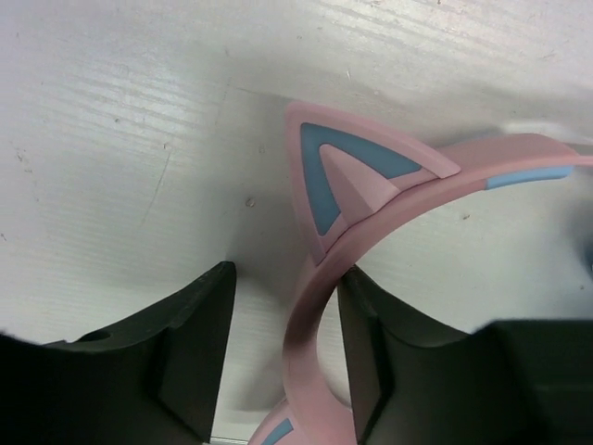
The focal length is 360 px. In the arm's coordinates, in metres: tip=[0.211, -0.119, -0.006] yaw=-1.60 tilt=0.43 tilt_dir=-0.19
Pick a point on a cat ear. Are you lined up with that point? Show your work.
Cat ear: pixel (353, 162)
Going straight down, the gripper lands at: (284, 266)
Offset right in the image ~ 0.019 m
Offset up in the image ~ 0.053 m
Image right, in the arm's axes = (cos(yaw), sin(yaw)) = (cos(-1.60), sin(-1.60)) = (-0.029, -1.000)
Image up, in the arm's axes = (-sin(yaw), cos(yaw)) = (1.000, -0.029)
Move = offset right * image right + offset up * image up = 0.019 * (-0.029, -1.000) + 0.053 * (1.000, -0.029) = (0.052, -0.021) m
Target = tip + move = (0.211, -0.119) + (0.052, -0.021) = (0.263, -0.140) m
Distance to move = sqrt(0.052**2 + (-0.021)**2) = 0.056 m
Lined up (within 0.02 m)? 0.056 >= 0.02, so no
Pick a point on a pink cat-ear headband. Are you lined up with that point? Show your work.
Pink cat-ear headband: pixel (365, 178)
Going straight down, the gripper lands at: (284, 266)
Offset right in the image ~ 0.023 m
Offset up in the image ~ 0.049 m
Image right, in the arm's axes = (cos(yaw), sin(yaw)) = (cos(-1.60), sin(-1.60)) = (-0.029, -1.000)
Image up, in the arm's axes = (-sin(yaw), cos(yaw)) = (1.000, -0.029)
Move = offset right * image right + offset up * image up = 0.023 * (-0.029, -1.000) + 0.049 * (1.000, -0.029) = (0.048, -0.024) m
Target = tip + move = (0.211, -0.119) + (0.048, -0.024) = (0.259, -0.143) m
Distance to move = sqrt(0.048**2 + (-0.024)**2) = 0.054 m
Lined up (within 0.02 m)? 0.054 >= 0.02, so no
